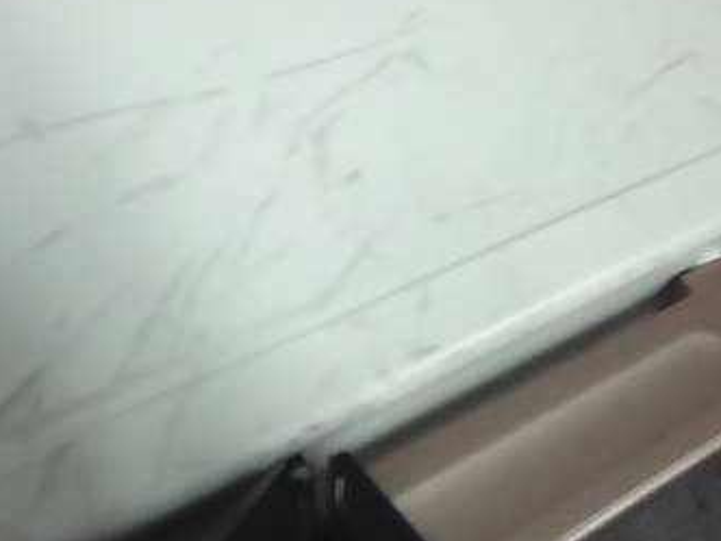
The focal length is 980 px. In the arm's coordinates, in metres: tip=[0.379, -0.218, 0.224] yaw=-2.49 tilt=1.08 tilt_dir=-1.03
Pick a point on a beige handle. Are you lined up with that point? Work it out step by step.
Beige handle: at (507, 481)
Spot straight below the gripper: (321, 448)
Offset right in the picture: about 0.028 m
Offset up in the picture: about 0.000 m
Picture right, in the arm's axes = (cos(yaw), sin(yaw)) = (cos(-2.49), sin(-2.49)) = (-0.795, -0.606)
Picture up, in the arm's axes = (-sin(yaw), cos(yaw)) = (0.606, -0.795)
Move = offset right * picture right + offset up * picture up = 0.028 * (-0.795, -0.606) + 0.000 * (0.606, -0.795) = (-0.022, -0.017) m
Target = tip + move = (0.379, -0.218) + (-0.022, -0.017) = (0.357, -0.235) m
Distance to move = sqrt((-0.022)^2 + (-0.017)^2) = 0.028 m
Lined up (within 0.02 m)? 0.028 >= 0.02, so no
